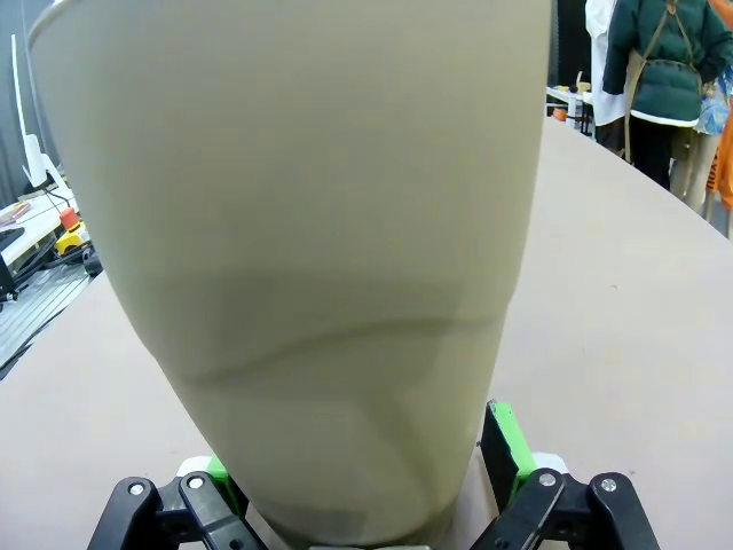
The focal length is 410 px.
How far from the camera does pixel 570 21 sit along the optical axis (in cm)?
293.3

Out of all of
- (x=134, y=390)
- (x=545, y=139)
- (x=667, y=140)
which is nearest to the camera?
(x=134, y=390)

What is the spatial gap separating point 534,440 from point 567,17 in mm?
4167

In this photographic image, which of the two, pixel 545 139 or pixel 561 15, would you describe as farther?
pixel 561 15

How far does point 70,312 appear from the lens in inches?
10.84

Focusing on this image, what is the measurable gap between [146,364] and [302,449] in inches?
7.14

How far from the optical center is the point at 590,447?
0.496 feet

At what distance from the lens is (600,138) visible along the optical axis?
1851 mm

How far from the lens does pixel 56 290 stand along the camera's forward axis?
0.611 meters

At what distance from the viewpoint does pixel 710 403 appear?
0.154 metres

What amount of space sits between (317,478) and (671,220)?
40.9 centimetres

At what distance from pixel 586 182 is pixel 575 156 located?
0.125 meters

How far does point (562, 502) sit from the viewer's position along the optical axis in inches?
3.32

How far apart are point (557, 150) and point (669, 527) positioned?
54.1 centimetres

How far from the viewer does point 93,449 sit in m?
0.165

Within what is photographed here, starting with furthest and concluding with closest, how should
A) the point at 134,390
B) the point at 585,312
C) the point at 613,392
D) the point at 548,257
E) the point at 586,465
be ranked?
the point at 548,257 > the point at 585,312 > the point at 134,390 > the point at 613,392 > the point at 586,465

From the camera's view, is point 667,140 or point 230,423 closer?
point 230,423

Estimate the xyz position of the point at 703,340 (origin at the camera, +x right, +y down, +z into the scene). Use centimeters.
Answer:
(20.2, 3.0, 19.1)

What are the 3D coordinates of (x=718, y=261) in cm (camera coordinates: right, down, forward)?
(29.4, -2.4, 26.0)

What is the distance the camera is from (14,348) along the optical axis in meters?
0.469

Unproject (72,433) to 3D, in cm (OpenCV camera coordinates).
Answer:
(-15.8, 7.7, 17.3)

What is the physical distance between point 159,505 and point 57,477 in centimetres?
12.5

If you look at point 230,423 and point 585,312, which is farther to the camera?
point 585,312
